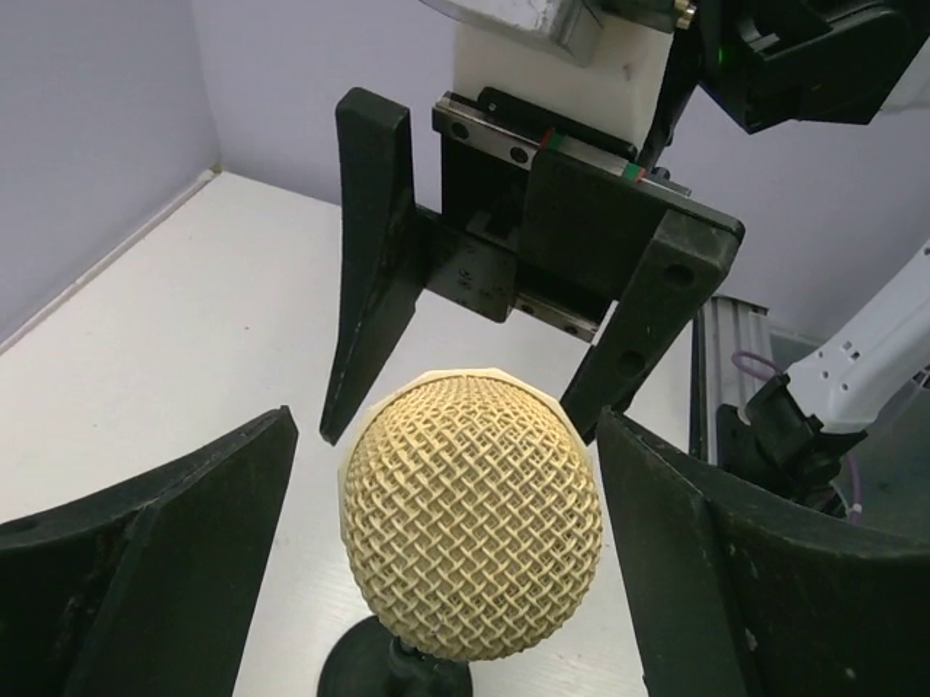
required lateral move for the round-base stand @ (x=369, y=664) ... Left.
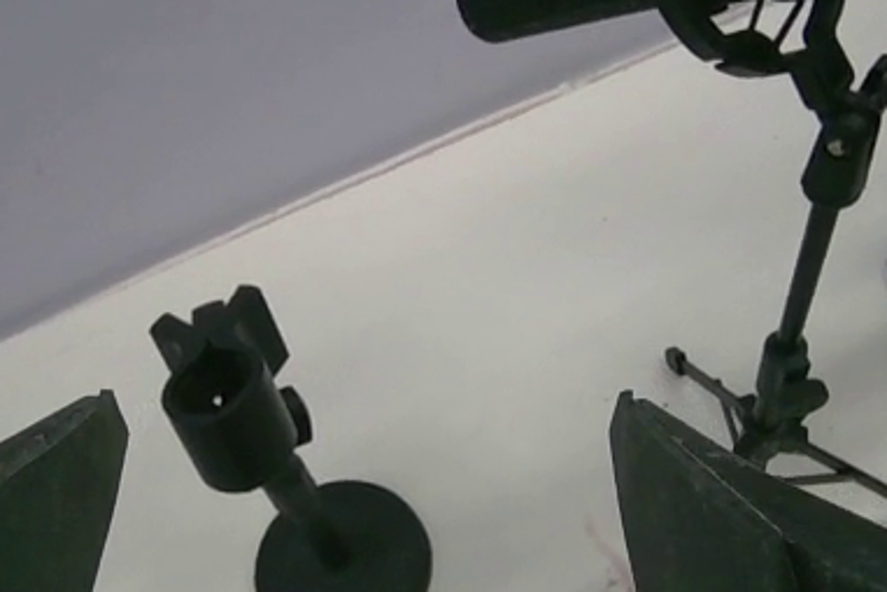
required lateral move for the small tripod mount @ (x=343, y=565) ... Left.
